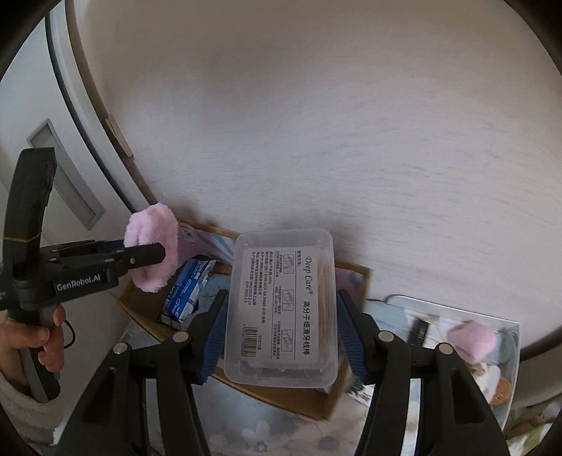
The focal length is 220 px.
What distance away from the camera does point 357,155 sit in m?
0.156

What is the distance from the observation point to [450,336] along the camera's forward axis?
0.218m

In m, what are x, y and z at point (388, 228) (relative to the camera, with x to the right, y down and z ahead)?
(0.109, -0.007, 0.197)

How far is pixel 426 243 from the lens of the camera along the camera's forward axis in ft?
0.597

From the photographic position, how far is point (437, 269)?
0.630 feet

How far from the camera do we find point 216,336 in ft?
0.278

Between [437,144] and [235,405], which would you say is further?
[235,405]

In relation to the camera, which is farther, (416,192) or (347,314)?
(416,192)

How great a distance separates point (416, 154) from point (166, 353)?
0.630ft

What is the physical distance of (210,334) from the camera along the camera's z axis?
0.257ft

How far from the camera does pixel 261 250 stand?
12.3cm

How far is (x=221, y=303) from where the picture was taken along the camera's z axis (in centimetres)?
10.1

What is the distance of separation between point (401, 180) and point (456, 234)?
7.6 cm

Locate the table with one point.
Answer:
(267, 435)

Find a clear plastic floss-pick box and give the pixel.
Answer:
(282, 304)

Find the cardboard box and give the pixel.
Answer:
(281, 396)

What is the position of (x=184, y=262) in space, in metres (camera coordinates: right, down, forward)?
(-0.169, 0.047, 0.355)

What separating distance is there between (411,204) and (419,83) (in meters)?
0.106

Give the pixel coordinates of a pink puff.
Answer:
(474, 338)

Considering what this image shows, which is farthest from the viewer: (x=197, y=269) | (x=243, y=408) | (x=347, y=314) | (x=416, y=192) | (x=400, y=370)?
(x=197, y=269)

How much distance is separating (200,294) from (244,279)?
23.5 cm

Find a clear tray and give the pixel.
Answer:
(509,326)
